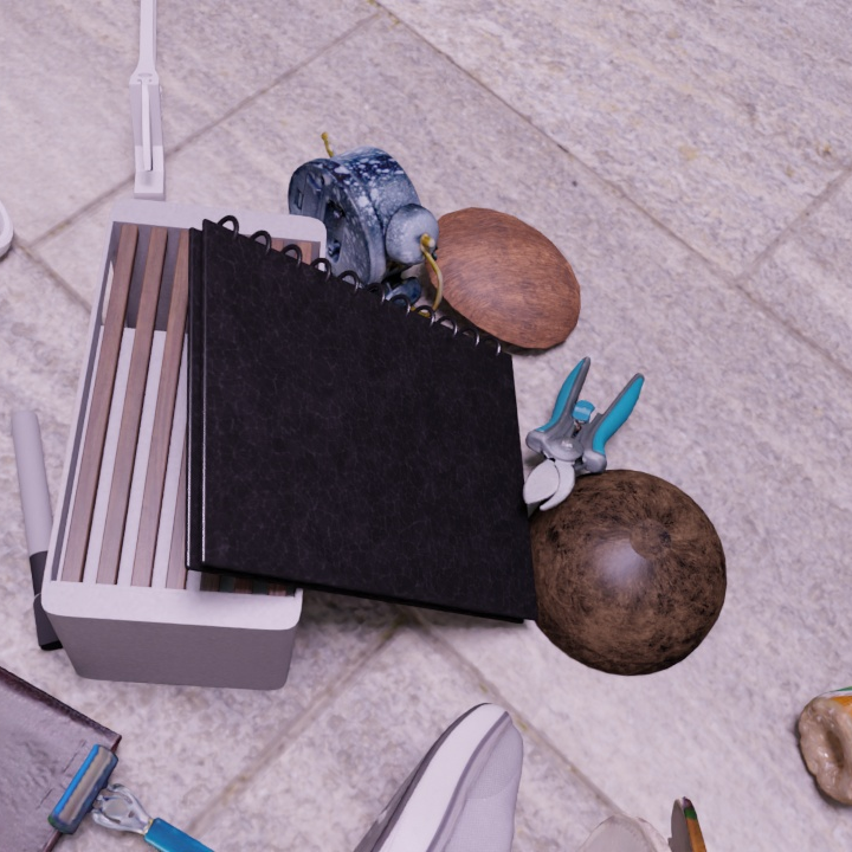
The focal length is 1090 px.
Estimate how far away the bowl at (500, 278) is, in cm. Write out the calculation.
Endpoints: (441, 284), (579, 285)
True size ~ 8.8 cm
Size in pixels = sqrt((579 - 441)**2 + (285 - 284)**2) = 138 px
Distance = focal length * true size / size in pixels = 1090 * 8.8 / 138 = 69.5 cm
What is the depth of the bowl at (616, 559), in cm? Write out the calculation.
Endpoints: (627, 469), (627, 675)
True size ~ 11.6 cm
Size in pixels = 675 - 469 = 206 px
Distance = focal length * true size / size in pixels = 1090 * 11.6 / 206 = 61.4 cm
